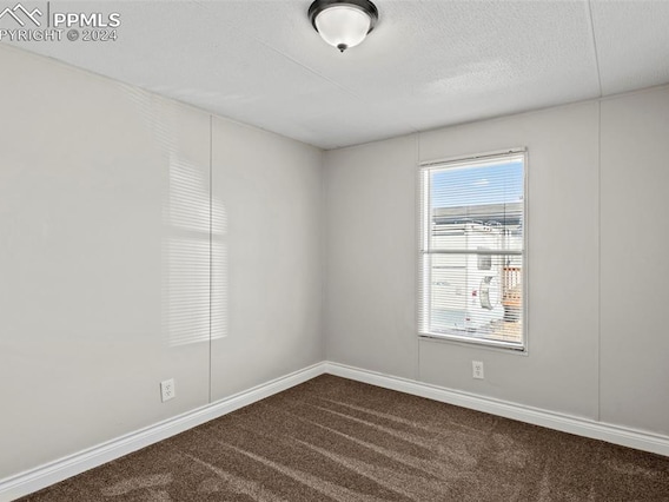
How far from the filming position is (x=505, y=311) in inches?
125

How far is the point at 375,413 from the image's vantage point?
127 inches

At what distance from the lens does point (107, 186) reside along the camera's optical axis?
8.44ft

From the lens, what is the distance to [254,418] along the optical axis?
10.4 ft

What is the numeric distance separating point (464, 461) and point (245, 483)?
4.31ft

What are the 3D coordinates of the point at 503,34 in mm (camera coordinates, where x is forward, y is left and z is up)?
(1985, -836, 1067)

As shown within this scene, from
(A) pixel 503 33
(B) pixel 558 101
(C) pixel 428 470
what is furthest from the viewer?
(B) pixel 558 101

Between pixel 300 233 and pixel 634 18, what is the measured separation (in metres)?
2.94

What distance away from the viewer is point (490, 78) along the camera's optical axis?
8.14 feet

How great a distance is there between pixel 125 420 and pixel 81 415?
28cm

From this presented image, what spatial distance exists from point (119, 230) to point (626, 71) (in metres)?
3.21

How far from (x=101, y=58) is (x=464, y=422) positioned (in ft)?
11.0

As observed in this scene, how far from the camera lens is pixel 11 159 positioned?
218 centimetres

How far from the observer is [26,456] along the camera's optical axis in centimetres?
224

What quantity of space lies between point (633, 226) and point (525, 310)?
2.98 ft

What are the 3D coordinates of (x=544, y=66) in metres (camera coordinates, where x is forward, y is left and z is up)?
(2.31, -1.21, 1.06)

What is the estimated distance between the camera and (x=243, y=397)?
340 centimetres

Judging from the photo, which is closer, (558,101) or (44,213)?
(44,213)

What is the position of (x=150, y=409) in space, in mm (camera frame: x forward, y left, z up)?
(2804, 1240, -1068)

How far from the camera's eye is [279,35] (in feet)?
6.70

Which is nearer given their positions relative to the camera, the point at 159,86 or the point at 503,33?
the point at 503,33

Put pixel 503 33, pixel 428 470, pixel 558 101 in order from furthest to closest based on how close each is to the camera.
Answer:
1. pixel 558 101
2. pixel 428 470
3. pixel 503 33

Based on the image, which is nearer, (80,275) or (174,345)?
(80,275)
